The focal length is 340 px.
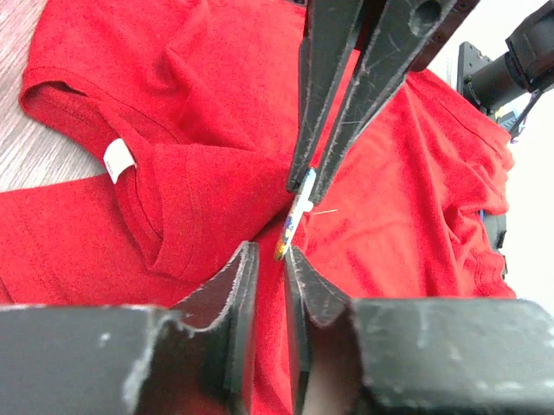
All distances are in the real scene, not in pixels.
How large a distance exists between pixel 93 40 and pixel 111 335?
316 mm

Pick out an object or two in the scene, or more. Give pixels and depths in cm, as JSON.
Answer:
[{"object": "brooch", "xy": [294, 216], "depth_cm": 13.5}]

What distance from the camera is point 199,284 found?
25.2 cm

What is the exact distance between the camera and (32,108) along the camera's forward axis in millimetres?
239

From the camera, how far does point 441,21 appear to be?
0.338 ft

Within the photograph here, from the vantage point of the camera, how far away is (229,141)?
0.27m

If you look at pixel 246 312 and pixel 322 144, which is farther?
pixel 322 144

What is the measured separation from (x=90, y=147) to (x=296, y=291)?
0.22m

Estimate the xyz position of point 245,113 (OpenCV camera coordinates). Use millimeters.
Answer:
(-30, -89, 317)

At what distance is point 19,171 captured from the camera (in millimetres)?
228

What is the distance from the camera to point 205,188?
0.21 meters

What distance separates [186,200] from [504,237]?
1.344ft

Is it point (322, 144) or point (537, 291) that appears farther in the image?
point (537, 291)

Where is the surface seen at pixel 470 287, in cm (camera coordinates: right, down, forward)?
(21.5, 8.7, 37.6)

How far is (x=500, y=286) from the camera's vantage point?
383 millimetres

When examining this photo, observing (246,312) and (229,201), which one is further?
(229,201)

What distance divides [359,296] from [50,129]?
28.5cm

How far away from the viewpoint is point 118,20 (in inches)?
11.34
